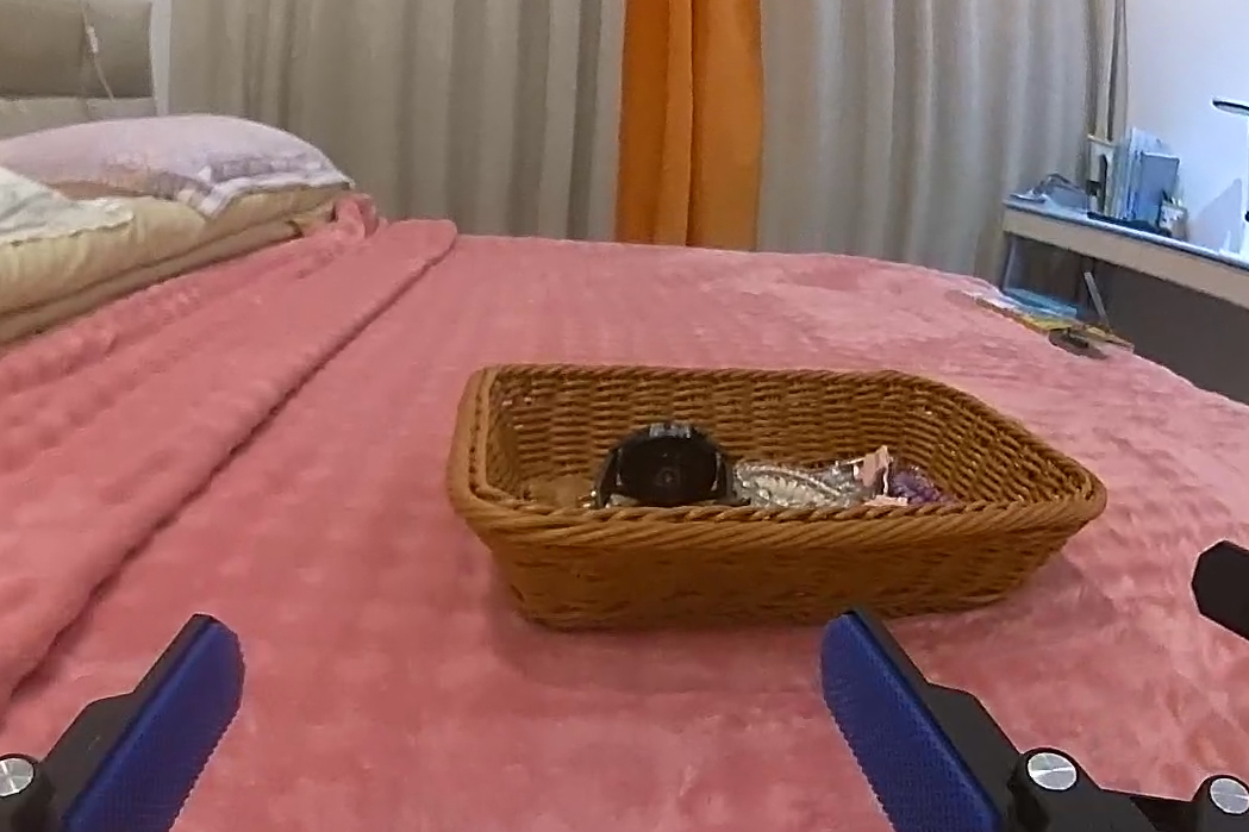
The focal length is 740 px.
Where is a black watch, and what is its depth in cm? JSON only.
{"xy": [662, 463], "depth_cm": 32.0}
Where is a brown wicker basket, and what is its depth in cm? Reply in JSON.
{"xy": [773, 570], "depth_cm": 25.1}
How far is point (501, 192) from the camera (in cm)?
198.6
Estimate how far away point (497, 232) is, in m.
2.02
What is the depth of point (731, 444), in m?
0.40
